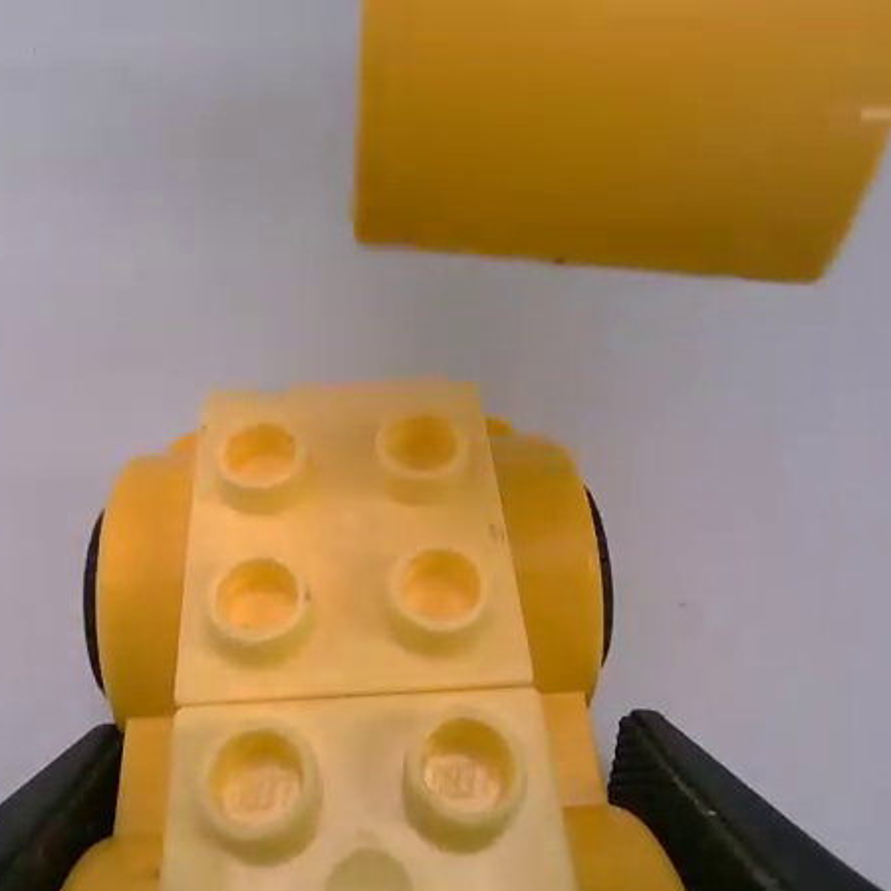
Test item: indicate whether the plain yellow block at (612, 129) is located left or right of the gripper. Right for the plain yellow block at (612, 129).
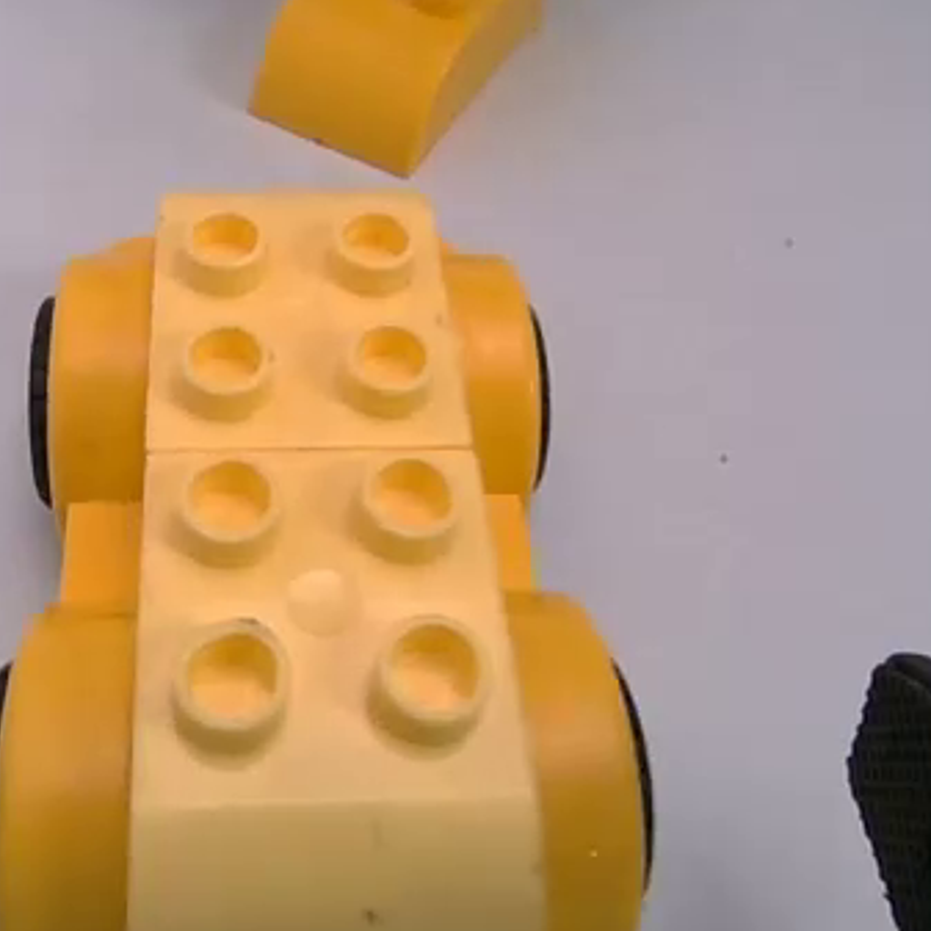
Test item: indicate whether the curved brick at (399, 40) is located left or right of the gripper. Right for the curved brick at (399, 40).
